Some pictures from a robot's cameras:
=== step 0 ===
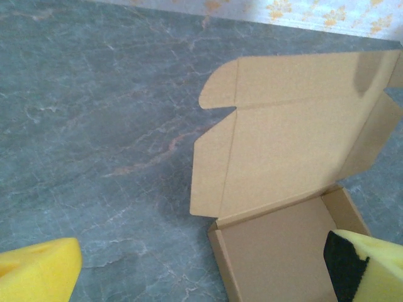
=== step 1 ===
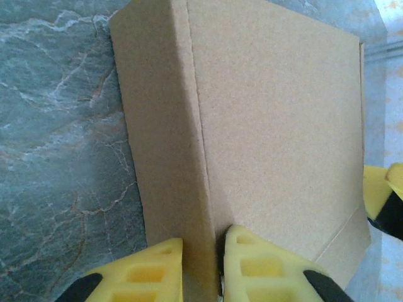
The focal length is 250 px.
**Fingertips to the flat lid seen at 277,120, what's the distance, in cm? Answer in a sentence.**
The straight-line distance between the gripper tips and the flat lid seen at 277,120 is 6.2 centimetres.

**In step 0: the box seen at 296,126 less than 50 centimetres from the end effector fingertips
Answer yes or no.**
yes

